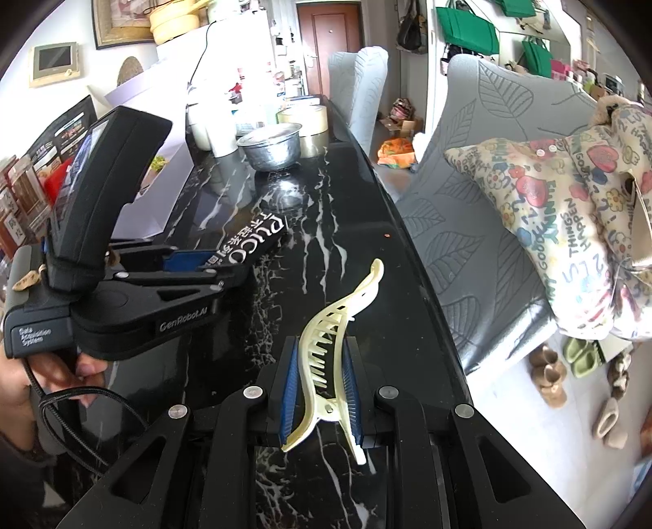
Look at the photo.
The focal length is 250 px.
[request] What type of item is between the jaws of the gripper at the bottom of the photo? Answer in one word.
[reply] Clip
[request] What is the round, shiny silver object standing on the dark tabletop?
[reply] A metal bowl
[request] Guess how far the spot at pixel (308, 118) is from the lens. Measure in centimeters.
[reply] 41.4
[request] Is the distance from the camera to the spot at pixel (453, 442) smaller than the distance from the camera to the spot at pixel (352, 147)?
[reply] yes
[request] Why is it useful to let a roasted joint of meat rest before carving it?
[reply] Resting helps the meat keep its juices when it is cut.
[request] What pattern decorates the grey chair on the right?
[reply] Large leaf outlines
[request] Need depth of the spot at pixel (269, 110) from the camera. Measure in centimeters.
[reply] 42.5
